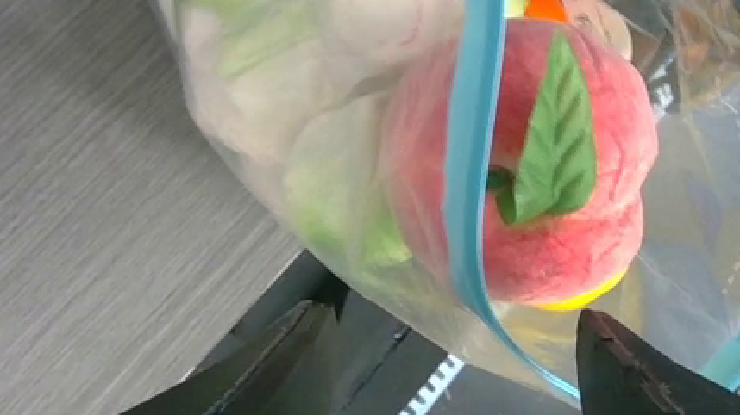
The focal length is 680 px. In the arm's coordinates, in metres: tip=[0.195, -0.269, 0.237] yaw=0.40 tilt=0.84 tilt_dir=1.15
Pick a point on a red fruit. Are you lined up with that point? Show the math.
Red fruit: pixel (554, 257)
Where the gripper would land if lowered straight down: (369, 267)
Error right in the picture ≈ 0.026 m
Error up in the picture ≈ 0.008 m
Picture right, in the arm's axes = (cos(yaw), sin(yaw)) = (cos(0.40), sin(0.40)) = (0.921, 0.389)
Picture up, in the arm's axes = (-sin(yaw), cos(yaw)) = (-0.389, 0.921)
Move = error right · picture right + error up · picture up = 0.026 · (0.921, 0.389) + 0.008 · (-0.389, 0.921) = (0.021, 0.017) m
Target = tip + move = (0.195, -0.269) + (0.021, 0.017) = (0.216, -0.252) m
Length of the move = √(0.021² + 0.017²) = 0.027 m
Lined up (within 0.02 m)? 0.027 ≥ 0.02, so no
